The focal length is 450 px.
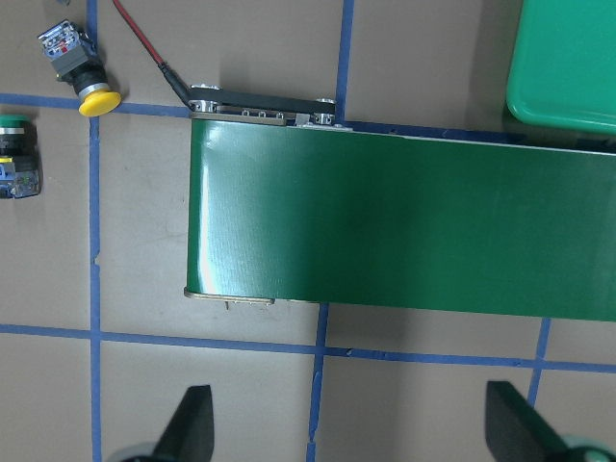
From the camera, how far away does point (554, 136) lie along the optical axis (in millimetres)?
443

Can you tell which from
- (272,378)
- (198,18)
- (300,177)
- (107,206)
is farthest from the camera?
(272,378)

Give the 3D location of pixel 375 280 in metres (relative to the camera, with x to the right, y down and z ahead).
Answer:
(0.057, 0.042, 0.392)

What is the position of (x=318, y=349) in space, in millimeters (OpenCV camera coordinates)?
(8, 126, 481)

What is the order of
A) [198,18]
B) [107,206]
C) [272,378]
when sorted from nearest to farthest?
1. [198,18]
2. [107,206]
3. [272,378]

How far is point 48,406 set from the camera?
49.1 centimetres

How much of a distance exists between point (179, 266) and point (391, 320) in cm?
23.0

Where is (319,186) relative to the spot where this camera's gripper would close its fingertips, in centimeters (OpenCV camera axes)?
(-0.5, -9.7, 21.8)

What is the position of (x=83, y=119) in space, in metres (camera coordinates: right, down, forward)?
(-0.223, -0.111, 0.437)

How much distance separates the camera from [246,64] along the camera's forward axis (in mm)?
426

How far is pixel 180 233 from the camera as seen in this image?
17.98 inches

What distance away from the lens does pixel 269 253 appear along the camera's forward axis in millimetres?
387

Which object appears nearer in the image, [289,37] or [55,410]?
[289,37]

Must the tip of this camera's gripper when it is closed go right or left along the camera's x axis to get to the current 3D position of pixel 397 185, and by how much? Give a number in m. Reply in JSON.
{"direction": "right", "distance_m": 0.061}

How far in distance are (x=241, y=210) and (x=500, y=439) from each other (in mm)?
285

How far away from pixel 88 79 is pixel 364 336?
1.206ft

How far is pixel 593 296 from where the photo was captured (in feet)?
1.327

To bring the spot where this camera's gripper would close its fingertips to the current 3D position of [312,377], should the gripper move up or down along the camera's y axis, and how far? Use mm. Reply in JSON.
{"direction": "down", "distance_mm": 101}

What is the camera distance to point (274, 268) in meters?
0.389

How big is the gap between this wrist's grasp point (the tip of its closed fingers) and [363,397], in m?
0.359

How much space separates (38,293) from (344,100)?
37.2 cm

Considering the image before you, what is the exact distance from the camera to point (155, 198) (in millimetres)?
450

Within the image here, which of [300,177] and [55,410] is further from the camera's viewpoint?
[55,410]

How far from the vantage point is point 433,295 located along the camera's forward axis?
0.395 meters

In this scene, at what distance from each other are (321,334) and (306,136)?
219 mm

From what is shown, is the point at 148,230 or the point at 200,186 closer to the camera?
the point at 200,186

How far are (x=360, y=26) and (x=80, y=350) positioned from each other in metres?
0.440
